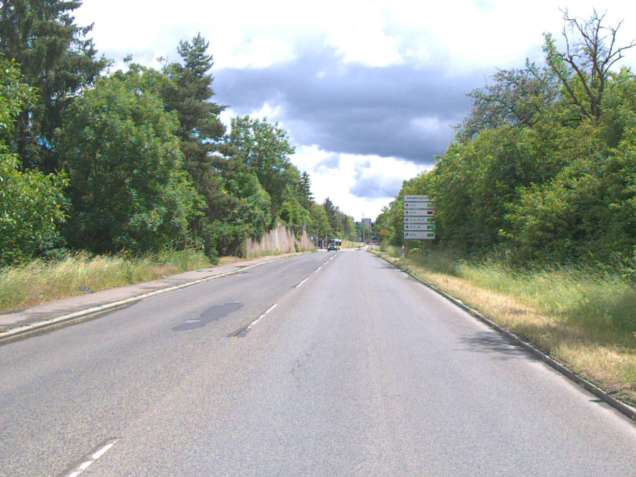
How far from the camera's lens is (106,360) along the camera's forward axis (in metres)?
10.3

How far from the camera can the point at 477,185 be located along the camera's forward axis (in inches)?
1335

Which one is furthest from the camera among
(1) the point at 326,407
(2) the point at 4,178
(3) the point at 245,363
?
(2) the point at 4,178

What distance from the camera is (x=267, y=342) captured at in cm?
1145

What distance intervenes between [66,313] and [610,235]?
1457cm

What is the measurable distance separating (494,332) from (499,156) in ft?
69.9

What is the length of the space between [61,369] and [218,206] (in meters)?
38.3

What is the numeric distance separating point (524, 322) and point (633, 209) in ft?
28.9

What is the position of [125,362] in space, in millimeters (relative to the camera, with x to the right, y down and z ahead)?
(-2480, 1530, 10049)

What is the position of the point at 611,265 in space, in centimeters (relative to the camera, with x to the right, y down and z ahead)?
(815, 71, 2068)

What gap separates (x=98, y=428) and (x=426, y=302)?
13.3m

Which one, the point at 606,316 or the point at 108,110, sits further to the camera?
the point at 108,110

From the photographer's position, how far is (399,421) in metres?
6.65

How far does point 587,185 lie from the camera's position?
25.5m

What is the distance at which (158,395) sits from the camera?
7674mm

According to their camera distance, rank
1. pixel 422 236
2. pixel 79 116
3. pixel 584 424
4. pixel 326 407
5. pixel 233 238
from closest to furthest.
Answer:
pixel 584 424 < pixel 326 407 < pixel 79 116 < pixel 233 238 < pixel 422 236

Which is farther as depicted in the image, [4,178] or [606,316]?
[4,178]

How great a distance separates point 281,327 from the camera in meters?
13.1

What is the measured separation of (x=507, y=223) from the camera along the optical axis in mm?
31856

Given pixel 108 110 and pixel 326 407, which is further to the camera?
pixel 108 110

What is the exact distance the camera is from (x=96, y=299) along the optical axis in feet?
72.7

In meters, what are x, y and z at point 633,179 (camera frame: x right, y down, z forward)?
(8.78, -1.56, 20.67)

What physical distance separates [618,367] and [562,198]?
1846cm
